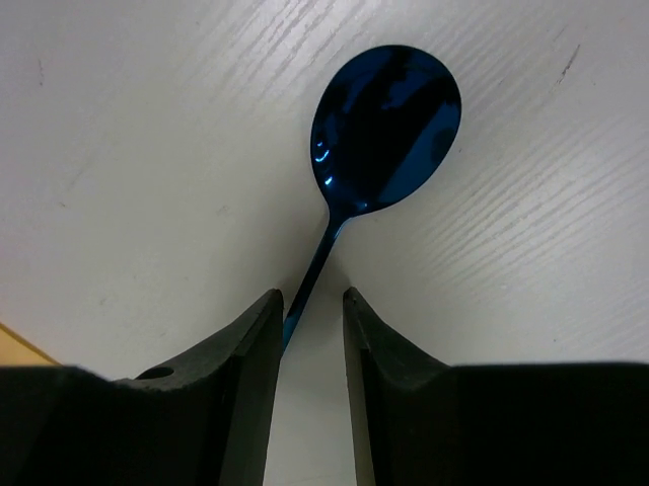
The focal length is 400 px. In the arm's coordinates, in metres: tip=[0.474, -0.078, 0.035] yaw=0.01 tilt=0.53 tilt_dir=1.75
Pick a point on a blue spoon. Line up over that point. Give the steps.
Blue spoon: pixel (385, 127)
Where the gripper would land: (314, 290)
Error right in the picture ≈ 0.025 m
Error up in the picture ≈ 0.062 m
Picture right, in the arm's axes = (cos(yaw), sin(yaw)) = (cos(0.01), sin(0.01)) = (1.000, 0.010)
Picture up, in the arm's axes = (-sin(yaw), cos(yaw)) = (-0.010, 1.000)
Move = error right × picture right + error up × picture up = 0.025 × (1.000, 0.010) + 0.062 × (-0.010, 1.000) = (0.024, 0.062) m
Target = tip + move = (0.474, -0.078) + (0.024, 0.062) = (0.498, -0.016) m
Length of the move = √(0.024² + 0.062²) = 0.066 m
Lined up before moving (within 0.02 m)? 0.066 ≥ 0.02, so no
